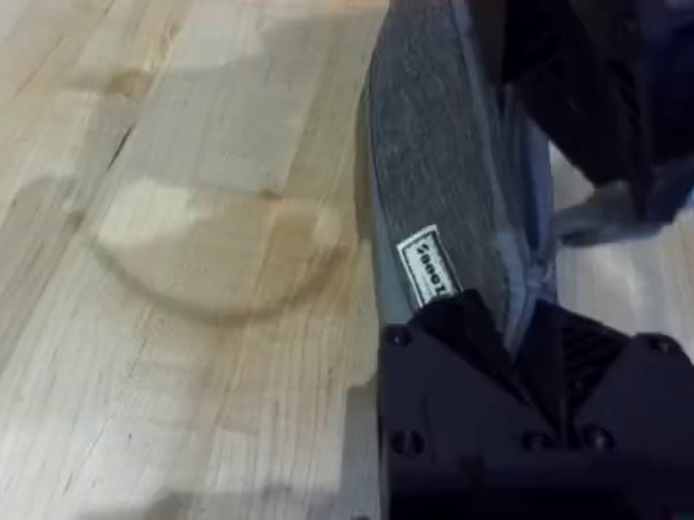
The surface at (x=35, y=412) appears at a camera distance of 21.9 cm.
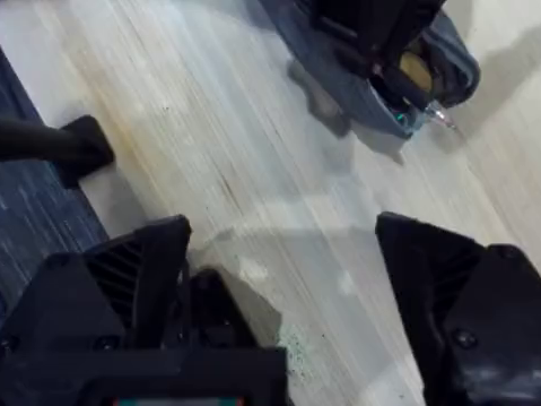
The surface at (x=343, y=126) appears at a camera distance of 36.4 cm.
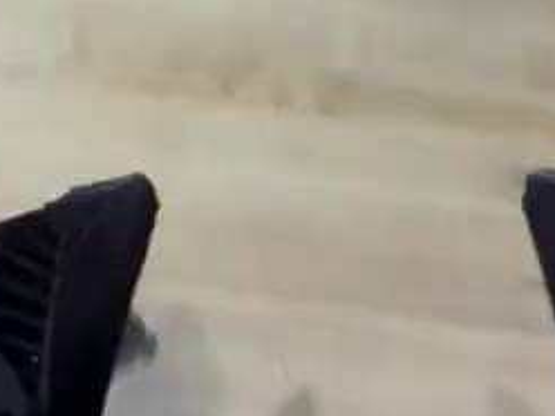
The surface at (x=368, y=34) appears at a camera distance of 60.4 cm.
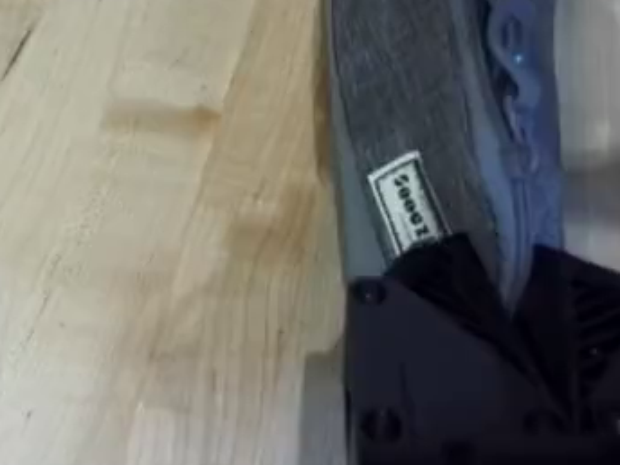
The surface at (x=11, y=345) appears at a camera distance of 22.8 cm.
